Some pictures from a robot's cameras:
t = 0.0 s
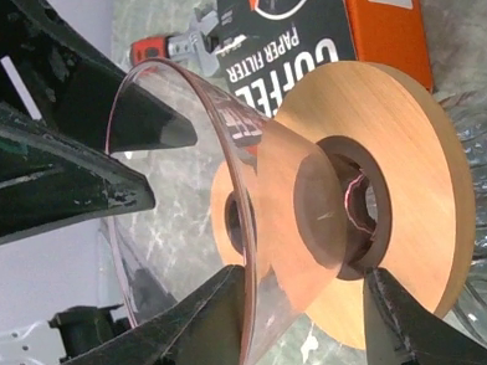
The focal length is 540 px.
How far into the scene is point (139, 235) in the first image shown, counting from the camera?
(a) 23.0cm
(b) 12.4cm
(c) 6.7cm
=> a
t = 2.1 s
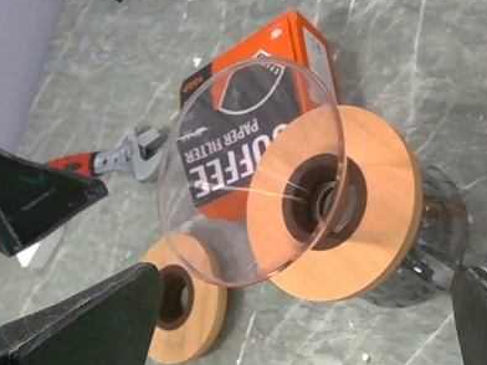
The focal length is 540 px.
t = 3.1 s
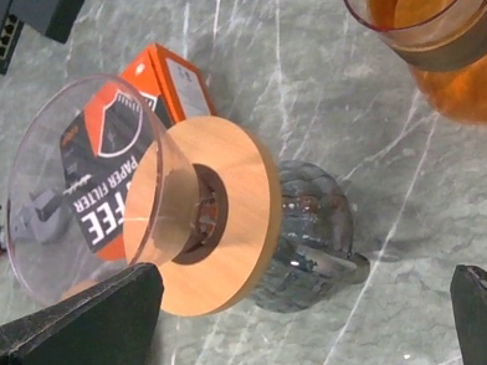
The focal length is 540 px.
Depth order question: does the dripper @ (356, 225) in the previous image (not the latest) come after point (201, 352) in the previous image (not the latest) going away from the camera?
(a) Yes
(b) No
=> b
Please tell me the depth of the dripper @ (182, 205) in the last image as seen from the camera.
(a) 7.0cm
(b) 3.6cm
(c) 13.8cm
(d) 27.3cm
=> d
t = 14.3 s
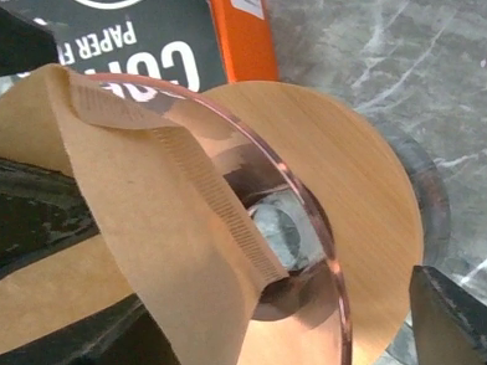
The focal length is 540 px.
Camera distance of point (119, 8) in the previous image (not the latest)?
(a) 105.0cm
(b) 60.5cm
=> b
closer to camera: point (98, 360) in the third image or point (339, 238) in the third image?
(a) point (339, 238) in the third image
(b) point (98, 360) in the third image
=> b
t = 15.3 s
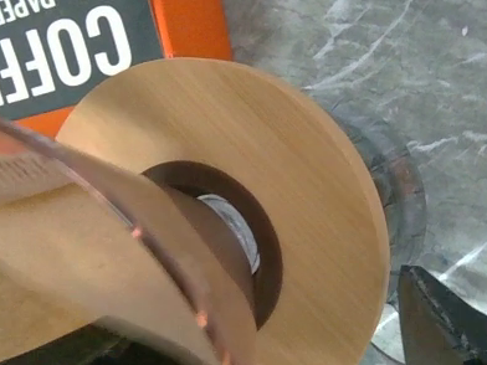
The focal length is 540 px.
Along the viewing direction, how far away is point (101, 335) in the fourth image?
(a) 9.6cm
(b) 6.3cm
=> a
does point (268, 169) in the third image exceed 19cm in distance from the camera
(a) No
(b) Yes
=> b
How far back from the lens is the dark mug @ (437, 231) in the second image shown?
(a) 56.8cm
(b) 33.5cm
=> b
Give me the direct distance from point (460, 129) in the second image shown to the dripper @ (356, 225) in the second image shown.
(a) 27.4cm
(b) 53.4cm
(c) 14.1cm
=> c
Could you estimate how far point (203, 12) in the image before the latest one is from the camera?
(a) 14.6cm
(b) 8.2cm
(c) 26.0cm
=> c
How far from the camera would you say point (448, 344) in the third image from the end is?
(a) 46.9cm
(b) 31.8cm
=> b
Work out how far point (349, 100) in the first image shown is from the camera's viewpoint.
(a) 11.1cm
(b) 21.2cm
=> b
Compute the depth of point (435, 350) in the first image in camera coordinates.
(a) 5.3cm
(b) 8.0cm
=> b
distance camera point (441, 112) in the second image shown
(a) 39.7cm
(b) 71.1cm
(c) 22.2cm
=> a
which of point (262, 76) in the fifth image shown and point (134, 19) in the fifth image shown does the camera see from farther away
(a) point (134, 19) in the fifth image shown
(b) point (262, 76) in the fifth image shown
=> a
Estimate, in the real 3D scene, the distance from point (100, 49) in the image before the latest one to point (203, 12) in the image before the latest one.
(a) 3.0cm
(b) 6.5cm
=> b
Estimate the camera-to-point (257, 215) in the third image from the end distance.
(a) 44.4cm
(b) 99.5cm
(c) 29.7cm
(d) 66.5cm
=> c
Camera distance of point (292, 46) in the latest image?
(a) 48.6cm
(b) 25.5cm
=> b
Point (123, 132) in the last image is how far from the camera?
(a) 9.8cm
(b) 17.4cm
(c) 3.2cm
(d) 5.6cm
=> b
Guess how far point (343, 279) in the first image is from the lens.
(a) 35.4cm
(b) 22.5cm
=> b
